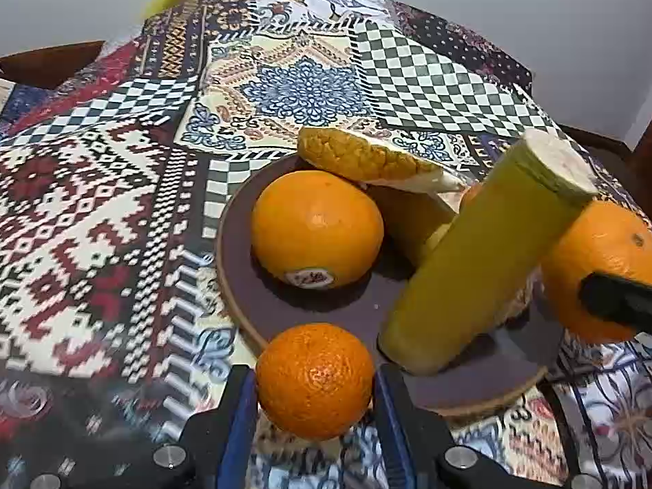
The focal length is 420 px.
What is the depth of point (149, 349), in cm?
16.8
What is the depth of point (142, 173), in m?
0.24
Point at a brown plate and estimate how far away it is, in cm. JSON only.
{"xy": [509, 359], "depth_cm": 18.9}
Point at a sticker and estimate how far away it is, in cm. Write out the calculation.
Pixel: (310, 277)
Edges: (285, 278), (333, 278)
Span in pixels = 333 - 285 = 48 px
True span ~ 2.1 cm
Distance from the camera = focal length * true span / span in pixels = 420 * 2.1 / 48 = 18.4 cm
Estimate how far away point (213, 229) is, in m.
0.22
